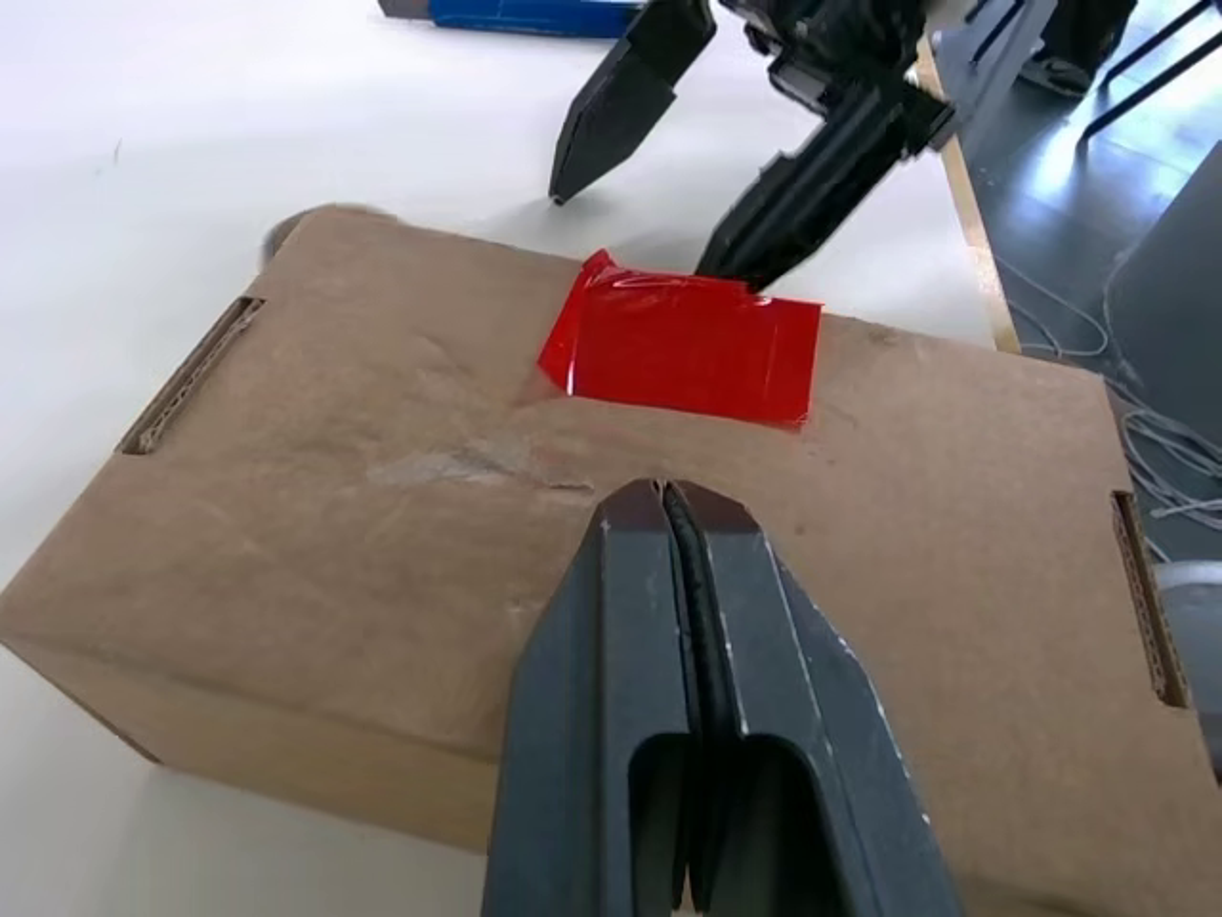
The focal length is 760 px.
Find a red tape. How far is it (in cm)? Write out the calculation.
Location: (676, 342)
Edge pixels: (558, 317), (811, 363)
Size in the image = √((811 − 558)² + (363 − 317)²) = 257 px
Physical size ≈ 4.4 cm
Depth = focal length × physical size ÷ size in the image = 760 × 4.4 ÷ 257 = 13.0 cm
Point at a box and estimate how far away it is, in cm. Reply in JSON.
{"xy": [291, 593], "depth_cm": 9.5}
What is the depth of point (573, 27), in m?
0.341
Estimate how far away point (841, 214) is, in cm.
18.3
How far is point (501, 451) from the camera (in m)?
0.114
